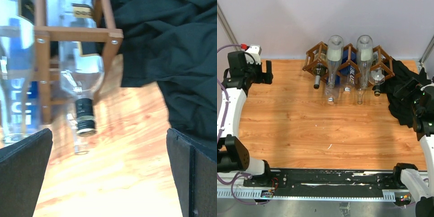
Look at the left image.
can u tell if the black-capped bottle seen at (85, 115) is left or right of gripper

Left

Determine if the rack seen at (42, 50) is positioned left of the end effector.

Yes

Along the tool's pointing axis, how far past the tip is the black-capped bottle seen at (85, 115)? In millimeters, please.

Around 93 mm

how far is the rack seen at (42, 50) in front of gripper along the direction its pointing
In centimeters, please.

Around 16.5 cm

